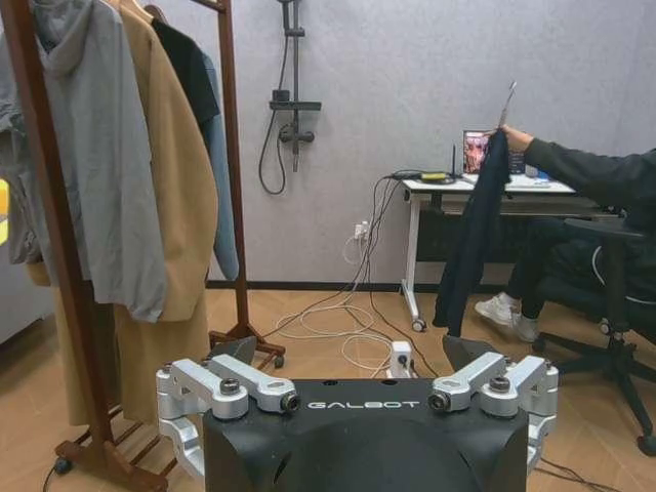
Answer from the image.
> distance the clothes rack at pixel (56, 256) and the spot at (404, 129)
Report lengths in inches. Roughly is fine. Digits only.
73
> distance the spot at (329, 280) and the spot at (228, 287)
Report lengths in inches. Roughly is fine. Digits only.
25
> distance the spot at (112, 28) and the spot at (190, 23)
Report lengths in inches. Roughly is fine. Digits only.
63
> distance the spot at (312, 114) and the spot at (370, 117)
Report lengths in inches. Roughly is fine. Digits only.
13
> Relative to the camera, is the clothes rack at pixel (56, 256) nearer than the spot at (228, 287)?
yep
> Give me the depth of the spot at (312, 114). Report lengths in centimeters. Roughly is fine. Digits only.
226
